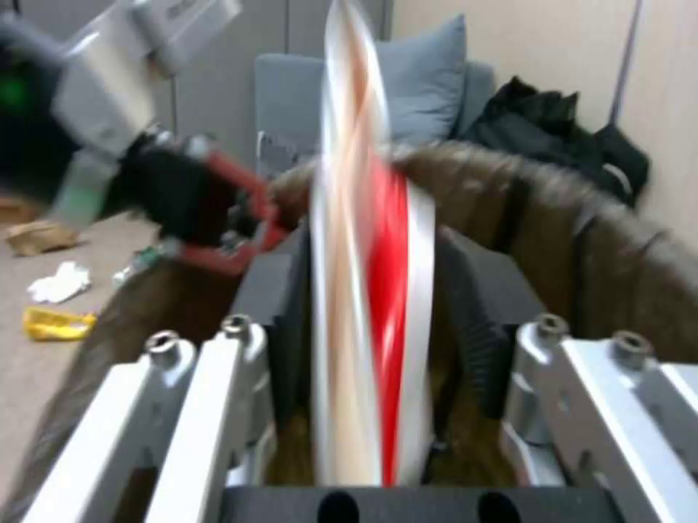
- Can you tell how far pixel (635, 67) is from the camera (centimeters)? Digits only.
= 88.6
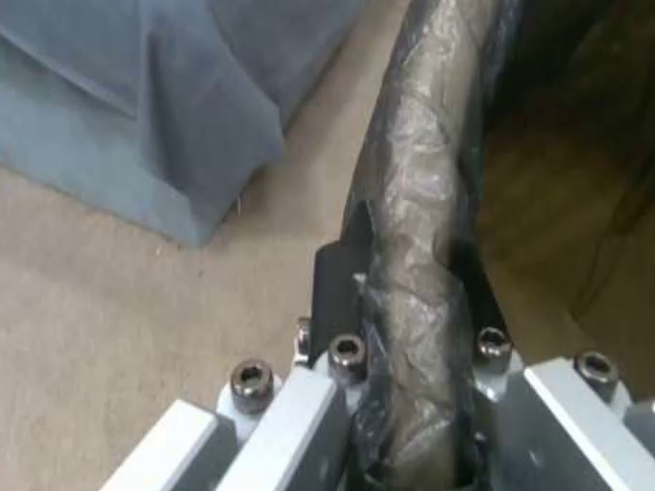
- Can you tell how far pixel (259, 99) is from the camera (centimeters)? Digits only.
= 51.4
